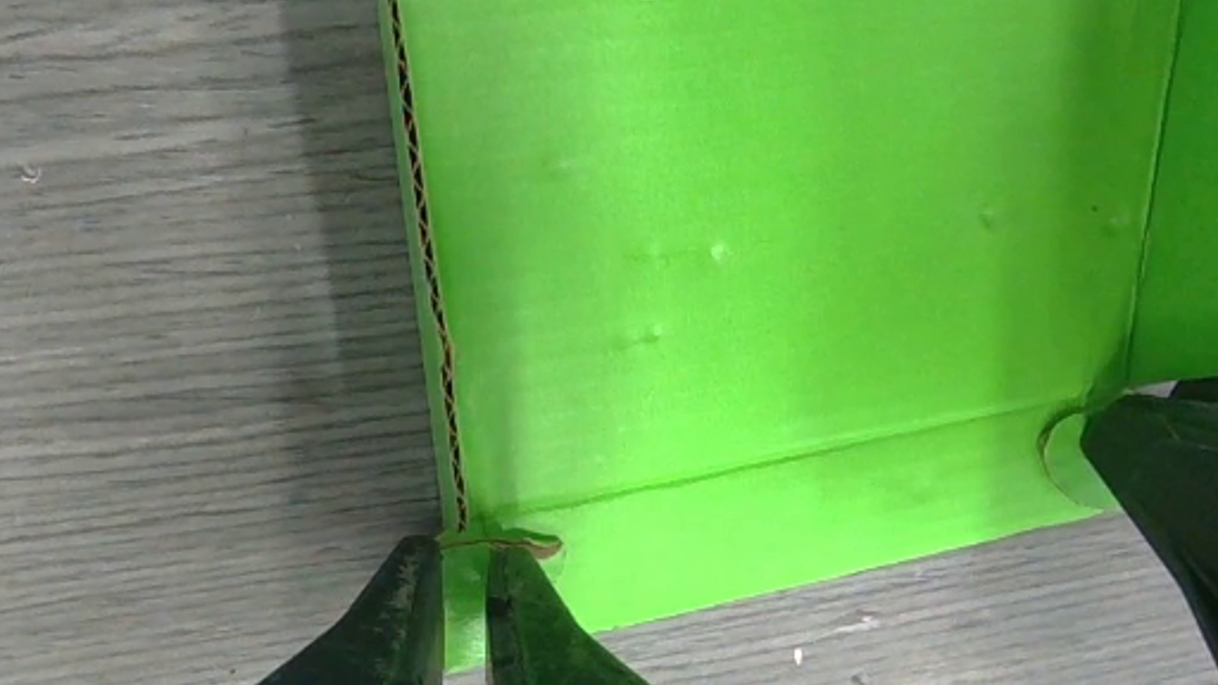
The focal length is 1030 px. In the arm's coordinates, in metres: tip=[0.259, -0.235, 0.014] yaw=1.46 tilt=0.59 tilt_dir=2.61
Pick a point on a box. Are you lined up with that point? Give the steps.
Box: at (850, 122)
Where the gripper would land: (454, 560)
Offset right in the image ≈ 0.056 m
Offset up in the image ≈ 0.062 m
Image right, in the arm's axes = (cos(yaw), sin(yaw)) = (cos(1.46), sin(1.46)) = (0.111, 0.994)
Image up, in the arm's axes = (-sin(yaw), cos(yaw)) = (-0.994, 0.111)
Move = offset right × image right + offset up × image up = 0.056 × (0.111, 0.994) + 0.062 × (-0.994, 0.111) = (-0.055, 0.063) m
New position = tip + move = (0.259, -0.235) + (-0.055, 0.063) = (0.204, -0.172) m
Distance to move = √((-0.055)² + 0.063²) = 0.084 m
Lined up (within 0.02 m)? 0.084 ≥ 0.02, so no
